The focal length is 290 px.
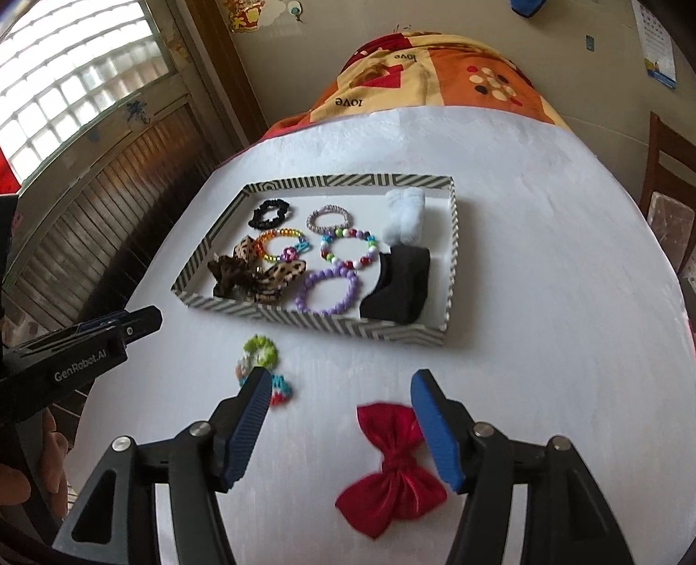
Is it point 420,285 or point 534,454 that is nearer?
point 534,454

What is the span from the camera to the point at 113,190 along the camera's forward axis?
1.339 feet

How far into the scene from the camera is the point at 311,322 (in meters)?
0.26

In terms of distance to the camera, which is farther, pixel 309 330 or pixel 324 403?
pixel 309 330

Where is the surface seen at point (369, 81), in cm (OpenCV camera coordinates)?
(4.7, -41.4, 47.5)

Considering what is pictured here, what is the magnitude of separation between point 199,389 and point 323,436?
14.7 cm

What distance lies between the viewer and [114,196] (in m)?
0.41

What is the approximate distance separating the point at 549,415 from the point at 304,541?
9.00 inches

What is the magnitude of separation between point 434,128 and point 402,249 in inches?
10.59

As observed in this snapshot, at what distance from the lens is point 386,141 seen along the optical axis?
0.42 m

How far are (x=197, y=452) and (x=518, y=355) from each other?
25.1 centimetres

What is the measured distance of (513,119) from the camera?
378 millimetres

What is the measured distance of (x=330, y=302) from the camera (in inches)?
11.45

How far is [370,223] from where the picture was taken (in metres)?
0.35

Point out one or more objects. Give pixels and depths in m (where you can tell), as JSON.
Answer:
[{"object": "beaded bracelet", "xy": [262, 354]}, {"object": "bow", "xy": [393, 474], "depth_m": 0.167}, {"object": "tray", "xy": [450, 280], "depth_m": 0.253}]

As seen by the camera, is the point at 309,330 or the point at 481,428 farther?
the point at 309,330

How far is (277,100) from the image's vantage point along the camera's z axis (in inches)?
29.34

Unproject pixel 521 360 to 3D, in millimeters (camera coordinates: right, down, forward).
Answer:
(156, 67, 212)
